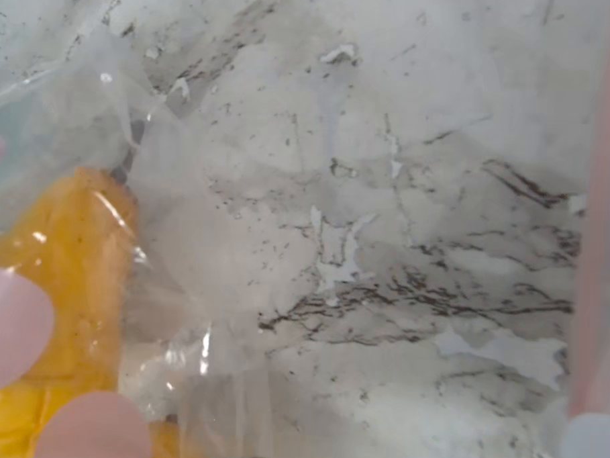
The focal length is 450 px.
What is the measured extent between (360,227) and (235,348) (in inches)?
2.33

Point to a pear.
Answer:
(28,309)

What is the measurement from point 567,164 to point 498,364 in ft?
0.186

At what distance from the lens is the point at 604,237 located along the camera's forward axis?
140 millimetres

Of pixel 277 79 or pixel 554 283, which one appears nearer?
pixel 554 283

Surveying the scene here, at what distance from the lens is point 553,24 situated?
0.478ft

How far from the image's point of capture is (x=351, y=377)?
15.2 cm

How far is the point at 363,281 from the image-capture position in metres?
0.153

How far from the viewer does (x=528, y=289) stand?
5.64 inches

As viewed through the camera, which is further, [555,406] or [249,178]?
[249,178]

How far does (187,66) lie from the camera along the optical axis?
0.561 feet

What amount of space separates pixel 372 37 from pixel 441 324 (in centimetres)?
8.9

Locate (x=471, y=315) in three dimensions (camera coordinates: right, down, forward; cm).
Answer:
(4.8, 2.4, 14.6)

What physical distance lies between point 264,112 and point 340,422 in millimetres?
103

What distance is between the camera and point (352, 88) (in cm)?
15.7

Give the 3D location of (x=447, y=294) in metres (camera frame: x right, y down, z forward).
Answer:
(0.042, 0.019, 0.148)

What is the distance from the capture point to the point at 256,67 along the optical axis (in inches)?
6.49
